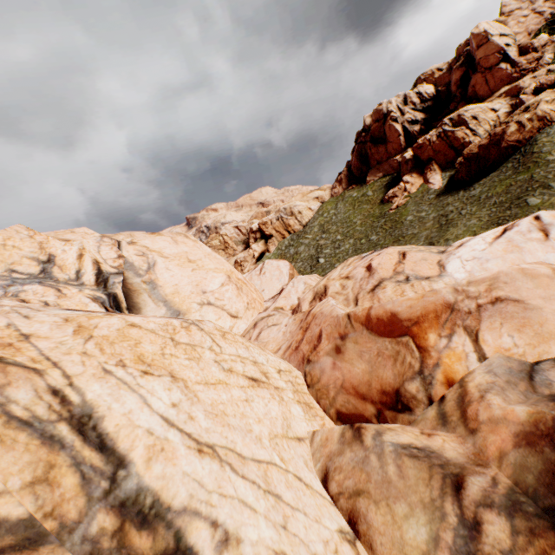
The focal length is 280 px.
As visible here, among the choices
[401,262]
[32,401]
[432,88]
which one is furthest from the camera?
[432,88]

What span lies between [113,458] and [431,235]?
103 feet

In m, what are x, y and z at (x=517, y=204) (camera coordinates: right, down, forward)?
(19.81, -6.05, 22.92)

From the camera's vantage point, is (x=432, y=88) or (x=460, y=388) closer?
(x=460, y=388)

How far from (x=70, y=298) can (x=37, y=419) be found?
22.5ft

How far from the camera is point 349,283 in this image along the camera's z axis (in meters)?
12.1

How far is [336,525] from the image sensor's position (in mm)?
4676

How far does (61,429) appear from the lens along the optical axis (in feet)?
11.3

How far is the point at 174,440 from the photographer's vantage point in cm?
436

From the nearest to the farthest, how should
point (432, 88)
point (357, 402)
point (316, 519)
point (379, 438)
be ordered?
point (316, 519) → point (379, 438) → point (357, 402) → point (432, 88)

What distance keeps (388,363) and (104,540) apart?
617cm

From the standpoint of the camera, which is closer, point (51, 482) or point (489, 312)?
point (51, 482)

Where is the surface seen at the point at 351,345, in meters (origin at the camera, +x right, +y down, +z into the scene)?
(2.18, 2.00, 8.16)

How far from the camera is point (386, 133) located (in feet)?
159

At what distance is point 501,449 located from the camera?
4598 millimetres

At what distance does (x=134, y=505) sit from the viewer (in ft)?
10.8

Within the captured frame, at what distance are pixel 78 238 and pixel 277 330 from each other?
30.7 ft

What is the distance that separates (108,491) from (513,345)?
26.6 feet

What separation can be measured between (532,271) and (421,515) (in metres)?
5.91

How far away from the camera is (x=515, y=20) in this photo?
1513 inches

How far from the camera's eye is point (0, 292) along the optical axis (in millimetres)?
8055

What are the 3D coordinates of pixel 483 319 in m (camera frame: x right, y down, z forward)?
(4.84, 0.99, 6.52)

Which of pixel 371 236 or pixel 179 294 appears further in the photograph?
pixel 371 236
